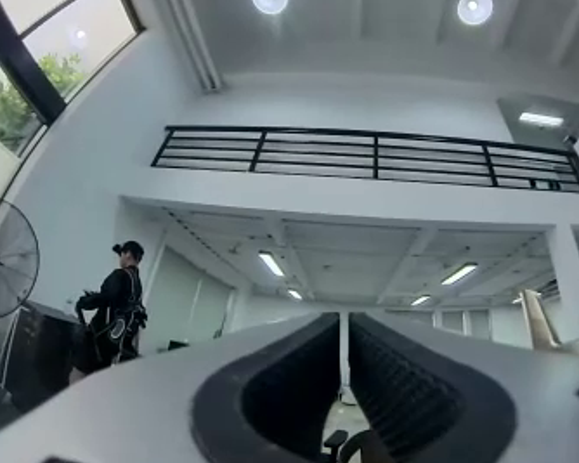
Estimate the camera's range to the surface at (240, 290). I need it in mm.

7051 mm.

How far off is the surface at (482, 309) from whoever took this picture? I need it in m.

6.752 m.

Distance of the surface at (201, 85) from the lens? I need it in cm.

414.4 cm.

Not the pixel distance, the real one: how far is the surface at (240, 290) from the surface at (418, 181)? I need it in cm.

555.2 cm.

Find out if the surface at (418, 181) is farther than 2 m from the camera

Yes.

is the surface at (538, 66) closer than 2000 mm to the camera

No.

